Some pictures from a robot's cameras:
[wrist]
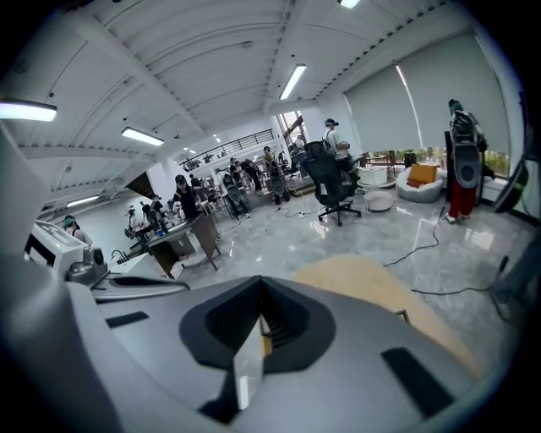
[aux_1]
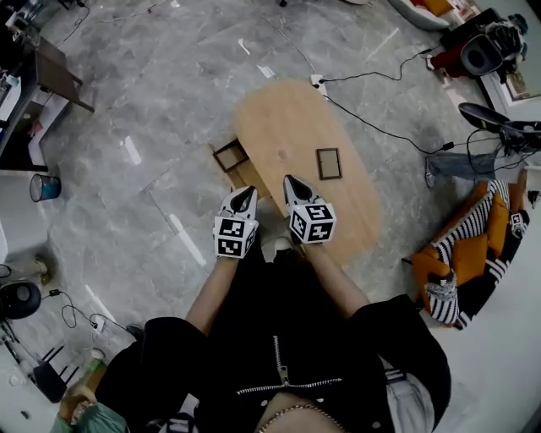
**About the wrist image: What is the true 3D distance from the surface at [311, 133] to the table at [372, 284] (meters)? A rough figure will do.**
5.3 metres

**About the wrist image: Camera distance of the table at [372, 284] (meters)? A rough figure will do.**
0.4 metres

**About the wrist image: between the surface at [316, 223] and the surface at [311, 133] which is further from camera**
The surface at [311, 133]

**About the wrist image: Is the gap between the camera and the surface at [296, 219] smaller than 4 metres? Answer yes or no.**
Yes

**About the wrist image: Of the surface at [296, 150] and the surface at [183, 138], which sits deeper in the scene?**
The surface at [296, 150]

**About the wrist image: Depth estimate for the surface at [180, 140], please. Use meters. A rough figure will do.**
2.9 metres

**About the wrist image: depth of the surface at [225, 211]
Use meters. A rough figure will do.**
4.0 metres

